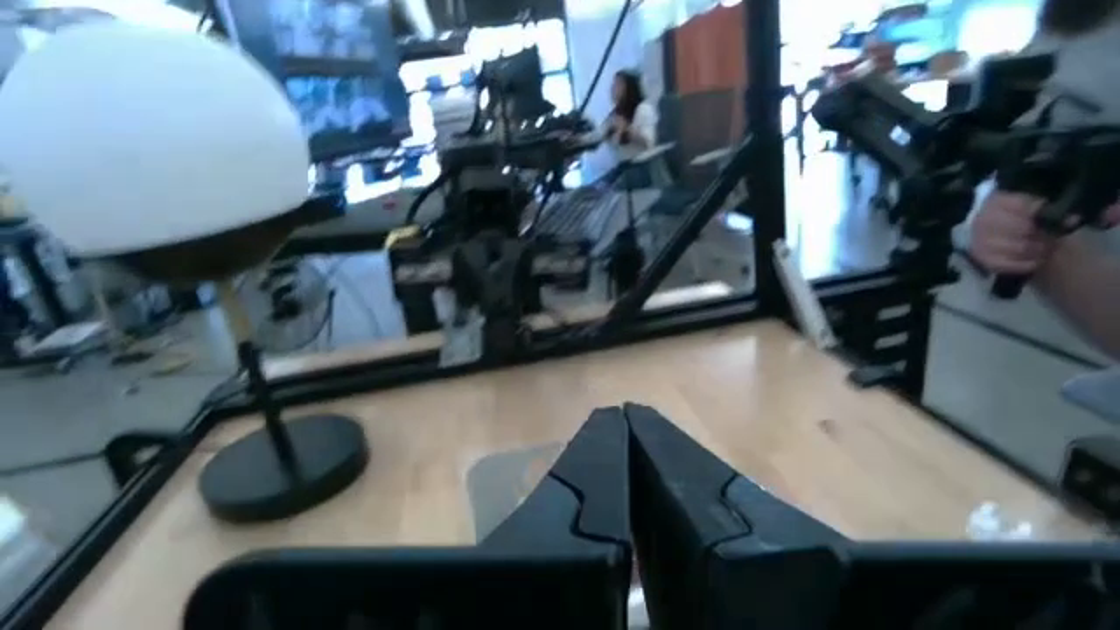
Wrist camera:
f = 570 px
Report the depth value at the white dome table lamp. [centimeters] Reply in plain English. From the viewpoint of this photo, the white dome table lamp is 39.3 cm away.
